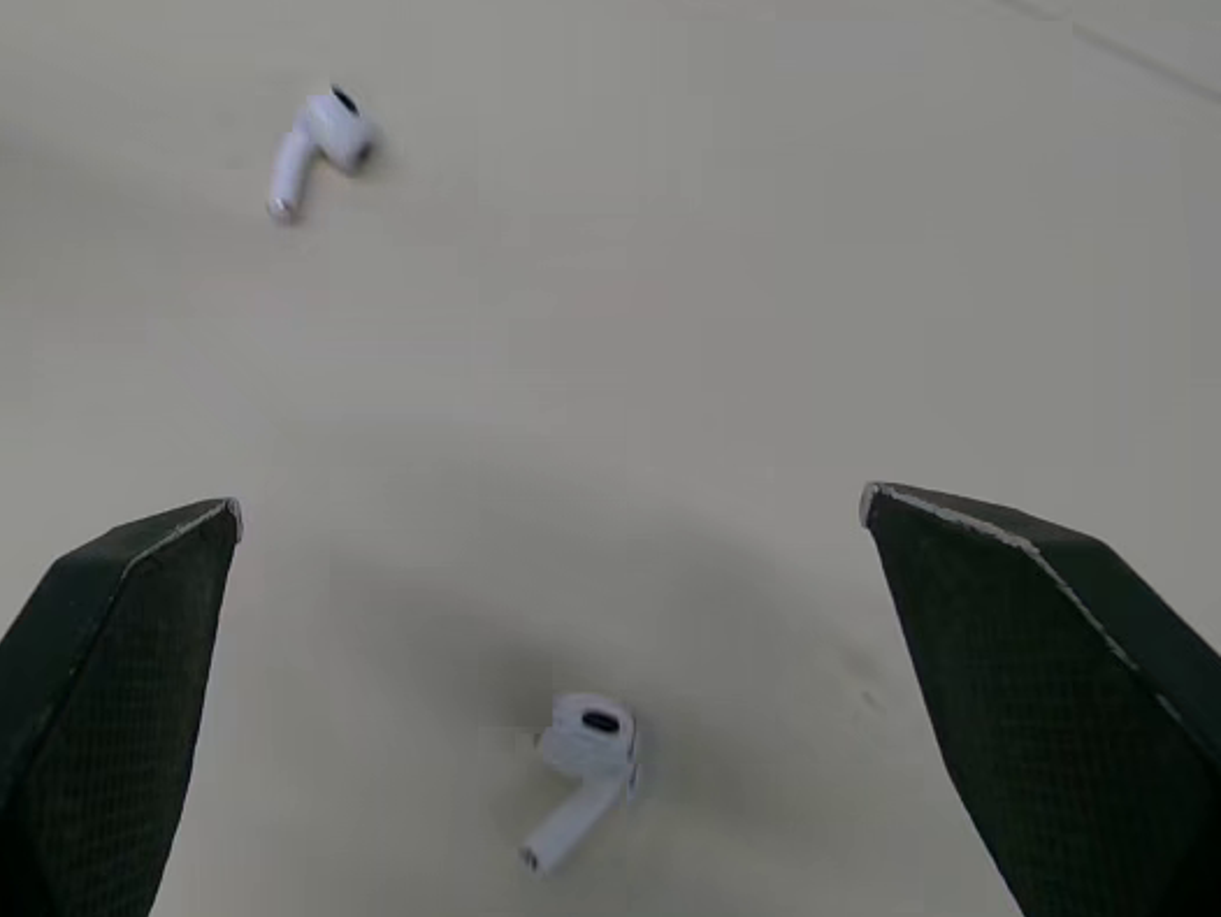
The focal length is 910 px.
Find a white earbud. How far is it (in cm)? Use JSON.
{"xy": [330, 128], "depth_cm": 20.1}
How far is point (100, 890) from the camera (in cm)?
6.6
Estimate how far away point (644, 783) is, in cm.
15.6
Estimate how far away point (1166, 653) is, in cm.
6.3
